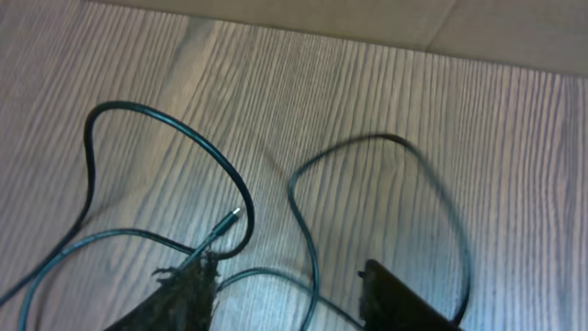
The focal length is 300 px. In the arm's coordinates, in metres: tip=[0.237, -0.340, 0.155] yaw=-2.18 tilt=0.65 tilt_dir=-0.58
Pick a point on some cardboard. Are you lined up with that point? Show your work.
Cardboard: at (525, 32)
Spot straight below the gripper: (296, 246)
Offset right in the image ≈ 0.191 m
Offset up in the image ≈ 0.175 m
Image right, in the arm's axes = (cos(yaw), sin(yaw)) = (cos(-2.18), sin(-2.18)) = (-0.572, -0.820)
Image up, in the arm's axes = (-sin(yaw), cos(yaw)) = (0.820, -0.572)
Move = offset right × image right + offset up × image up = 0.191 × (-0.572, -0.820) + 0.175 × (0.820, -0.572) = (0.034, -0.257) m
Goal = tip + move = (0.237, -0.340) + (0.034, -0.257) = (0.271, -0.597) m
Length of the move = √(0.034² + (-0.257)²) = 0.259 m
Lined up (within 0.02 m)? 0.259 ≥ 0.02, so no
